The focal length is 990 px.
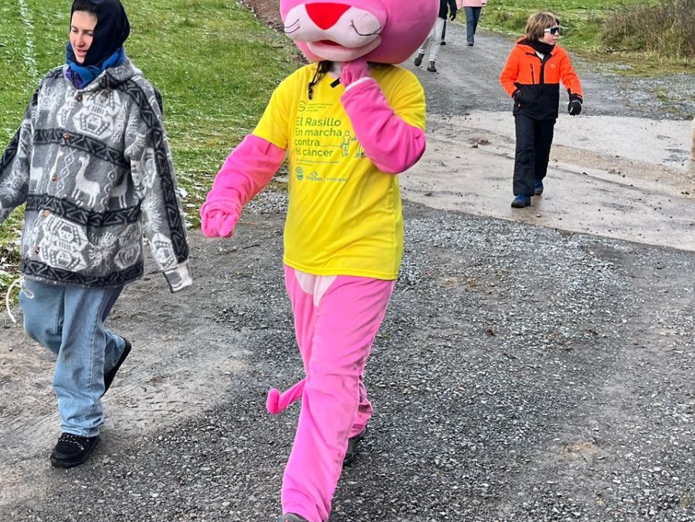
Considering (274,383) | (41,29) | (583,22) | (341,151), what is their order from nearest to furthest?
(341,151) → (274,383) → (41,29) → (583,22)

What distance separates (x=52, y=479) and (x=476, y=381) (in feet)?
7.80

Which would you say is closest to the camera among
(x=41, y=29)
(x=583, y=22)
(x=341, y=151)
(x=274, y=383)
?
(x=341, y=151)

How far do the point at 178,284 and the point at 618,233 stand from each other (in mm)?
5738

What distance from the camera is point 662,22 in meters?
22.3

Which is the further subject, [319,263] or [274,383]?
[274,383]

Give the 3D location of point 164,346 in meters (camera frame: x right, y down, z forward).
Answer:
(-1.06, 0.50, 5.75)

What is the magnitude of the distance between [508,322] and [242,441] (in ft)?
7.92

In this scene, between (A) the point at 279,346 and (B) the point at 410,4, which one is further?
(A) the point at 279,346

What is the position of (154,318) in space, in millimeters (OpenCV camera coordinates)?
(-1215, 362, 6178)

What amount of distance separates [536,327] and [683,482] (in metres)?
1.93

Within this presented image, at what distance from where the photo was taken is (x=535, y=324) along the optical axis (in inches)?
257

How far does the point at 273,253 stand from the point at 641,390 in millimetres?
3115

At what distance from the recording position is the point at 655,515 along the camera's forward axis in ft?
14.2

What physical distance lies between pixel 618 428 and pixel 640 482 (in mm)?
545

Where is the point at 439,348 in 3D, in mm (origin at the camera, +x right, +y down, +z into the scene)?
(515, 495, 5987)

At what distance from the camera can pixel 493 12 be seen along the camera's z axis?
30.2 m

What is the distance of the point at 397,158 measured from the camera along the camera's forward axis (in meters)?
3.69

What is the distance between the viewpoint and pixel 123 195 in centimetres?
412

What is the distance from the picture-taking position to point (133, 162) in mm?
4063

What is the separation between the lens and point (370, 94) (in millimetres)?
3700

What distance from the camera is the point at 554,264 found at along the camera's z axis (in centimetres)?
787

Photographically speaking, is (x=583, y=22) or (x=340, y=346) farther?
(x=583, y=22)
